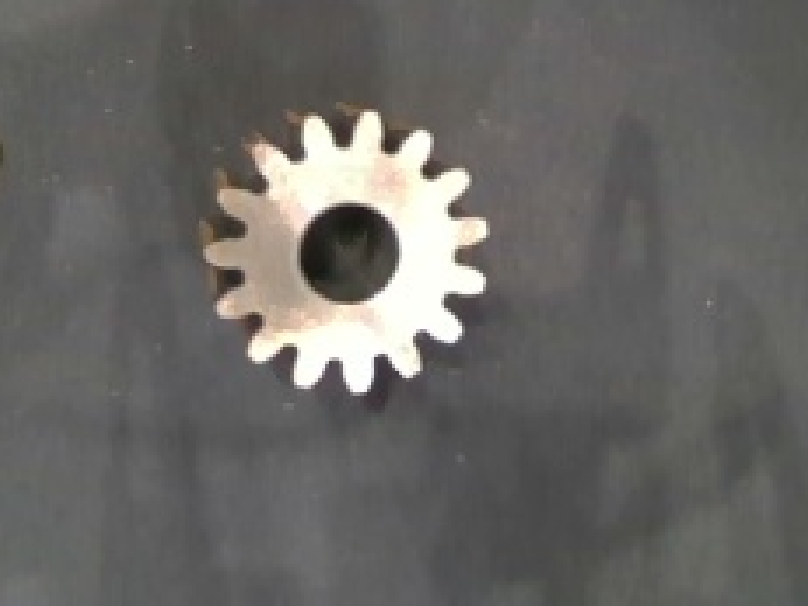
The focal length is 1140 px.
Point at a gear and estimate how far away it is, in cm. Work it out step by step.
Pixel: (341, 260)
Opposite edges: (208, 250), (456, 250)
Span in pixels = 456 - 208 = 248 px
Real span ≈ 3.8 cm
Depth = focal length · real span / span in pixels = 1140 · 3.8 / 248 = 17.5 cm
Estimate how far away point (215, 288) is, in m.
0.181
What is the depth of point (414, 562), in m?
0.203
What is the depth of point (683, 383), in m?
0.206
